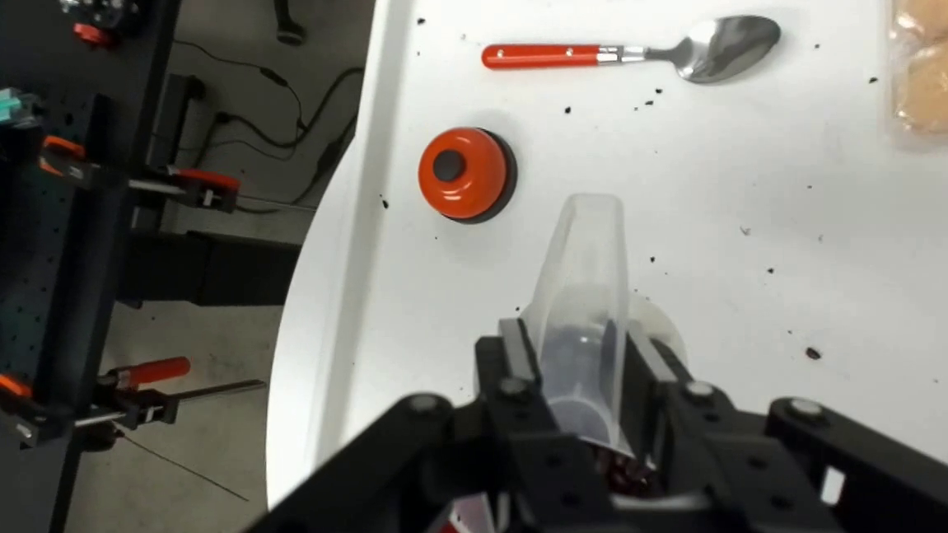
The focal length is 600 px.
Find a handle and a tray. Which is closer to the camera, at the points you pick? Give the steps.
Handle: at (504, 56), depth ~ 42.9 cm
Tray: at (804, 237), depth ~ 36.2 cm
Compare the depths: 36.2 < 42.9
Closer to the camera: tray
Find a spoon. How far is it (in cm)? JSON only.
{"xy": [727, 44], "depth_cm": 36.5}
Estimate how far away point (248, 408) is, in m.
1.58
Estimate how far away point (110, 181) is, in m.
0.47
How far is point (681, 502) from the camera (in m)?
0.10
